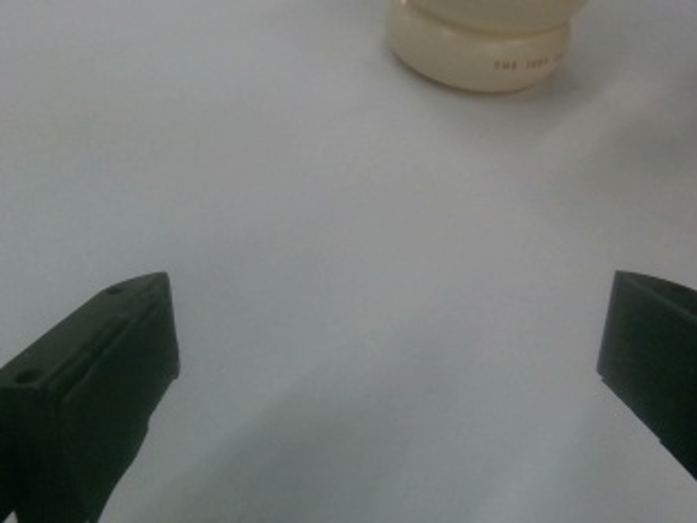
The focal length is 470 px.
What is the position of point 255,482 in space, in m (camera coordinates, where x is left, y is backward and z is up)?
(0.025, -0.125, -0.059)

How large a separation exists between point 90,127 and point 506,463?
0.702ft

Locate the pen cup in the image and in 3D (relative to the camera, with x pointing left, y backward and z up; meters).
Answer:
(482, 51), at (-0.066, -0.232, 0.103)

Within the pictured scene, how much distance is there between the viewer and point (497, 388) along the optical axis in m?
0.148

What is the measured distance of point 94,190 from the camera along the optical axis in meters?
0.187

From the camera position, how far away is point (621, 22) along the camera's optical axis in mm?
334

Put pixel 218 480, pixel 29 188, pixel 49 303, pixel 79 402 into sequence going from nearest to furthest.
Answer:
pixel 79 402
pixel 218 480
pixel 49 303
pixel 29 188

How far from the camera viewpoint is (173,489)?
0.400 feet

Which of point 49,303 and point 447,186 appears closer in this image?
point 49,303

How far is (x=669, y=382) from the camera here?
7.1cm

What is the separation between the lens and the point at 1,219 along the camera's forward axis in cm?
17.3

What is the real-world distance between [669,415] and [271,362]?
0.105 metres

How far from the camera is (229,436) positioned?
13.2 centimetres

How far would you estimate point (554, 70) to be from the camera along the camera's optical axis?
255mm

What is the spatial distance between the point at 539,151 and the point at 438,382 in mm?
137

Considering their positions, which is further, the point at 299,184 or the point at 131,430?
the point at 299,184

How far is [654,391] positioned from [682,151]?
8.58 inches

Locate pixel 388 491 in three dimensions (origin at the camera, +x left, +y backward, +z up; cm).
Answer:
(-1.1, -12.6, -6.2)
